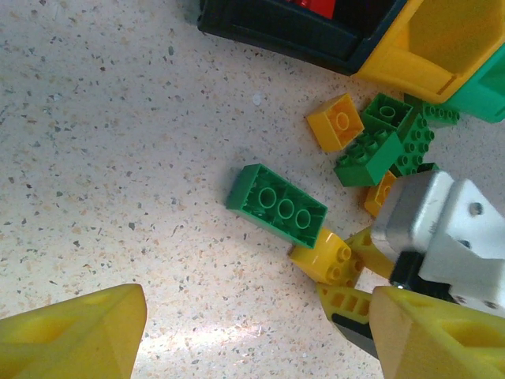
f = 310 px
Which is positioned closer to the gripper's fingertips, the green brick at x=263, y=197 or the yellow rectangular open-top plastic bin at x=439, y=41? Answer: the green brick
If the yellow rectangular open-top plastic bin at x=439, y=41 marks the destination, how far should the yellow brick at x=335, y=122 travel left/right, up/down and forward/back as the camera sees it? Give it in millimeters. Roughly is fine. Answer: right by 111 mm, up by 88 mm and forward by 55 mm
